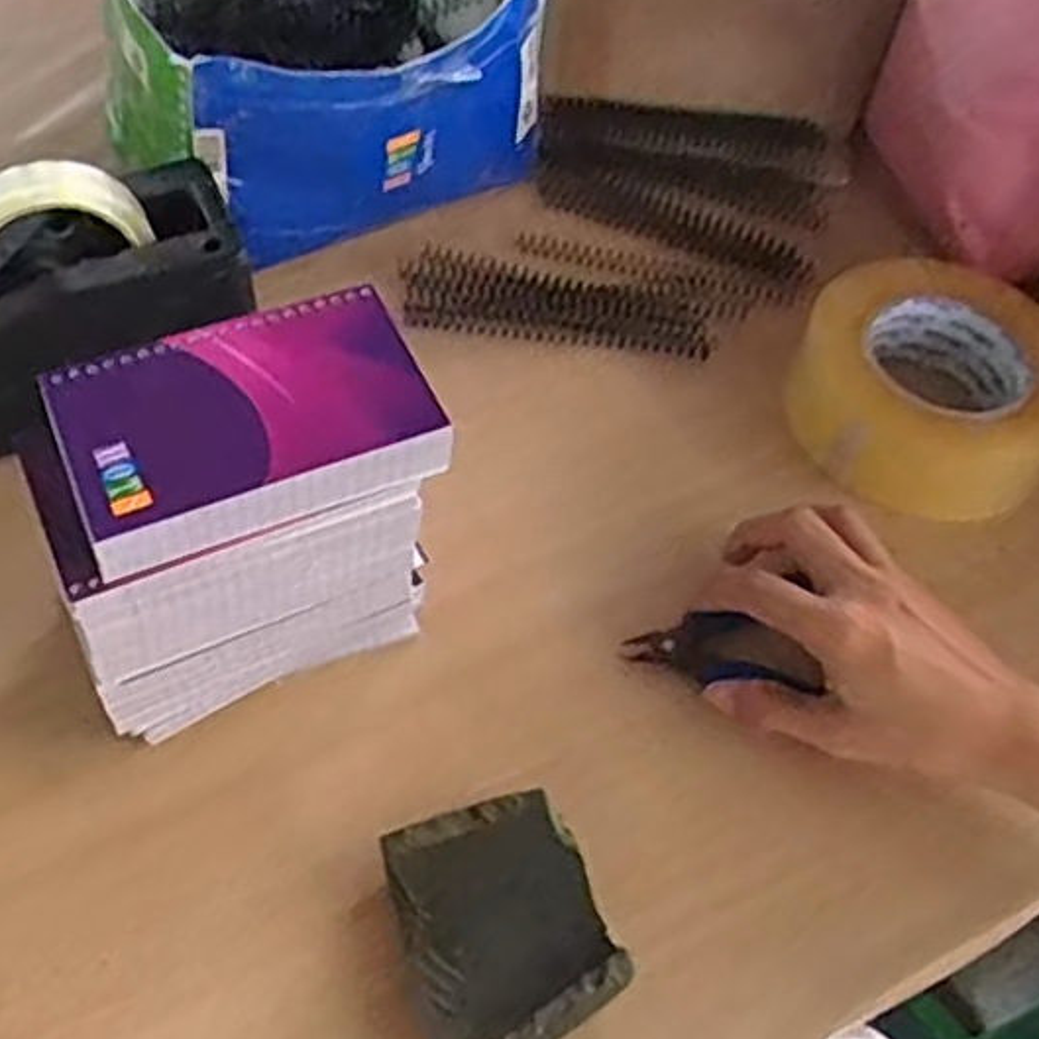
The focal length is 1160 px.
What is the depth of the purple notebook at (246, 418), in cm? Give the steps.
Edges: (68, 488), (423, 370)
Actual size ~ 13.5 cm
Size in the image = sqrt((423 - 68)**2 + (488 - 370)**2) = 374 px
Depth = focal length * actual size / size in the image = 1160 * 13.5 / 374 = 41.9 cm
